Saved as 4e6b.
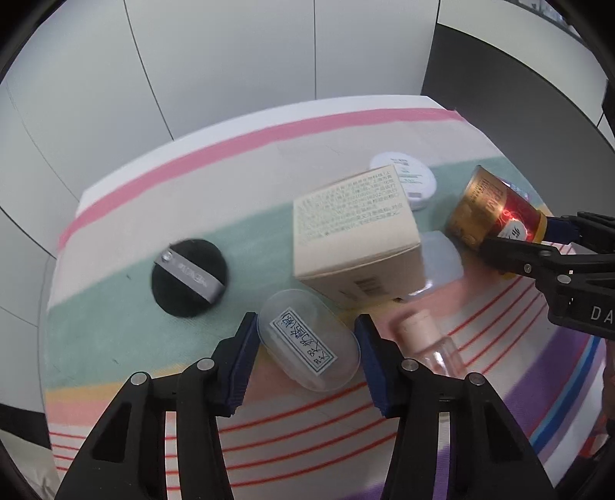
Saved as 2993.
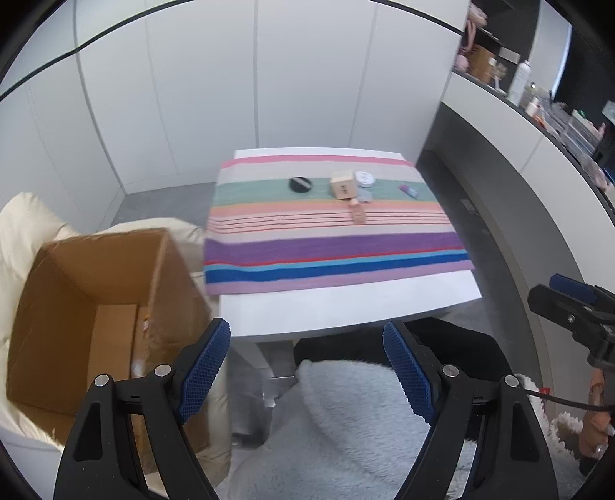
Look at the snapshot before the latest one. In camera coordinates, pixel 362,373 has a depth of 11.2cm.
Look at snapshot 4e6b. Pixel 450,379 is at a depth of 6.7cm.
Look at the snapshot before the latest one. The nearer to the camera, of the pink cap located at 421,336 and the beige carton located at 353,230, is the beige carton.
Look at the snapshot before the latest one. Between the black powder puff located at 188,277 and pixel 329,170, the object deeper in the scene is pixel 329,170.
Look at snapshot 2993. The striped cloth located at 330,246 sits 46.1cm from the camera.
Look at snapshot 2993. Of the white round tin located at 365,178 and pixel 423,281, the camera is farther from the white round tin located at 365,178.
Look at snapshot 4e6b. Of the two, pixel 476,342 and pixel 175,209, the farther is pixel 175,209.
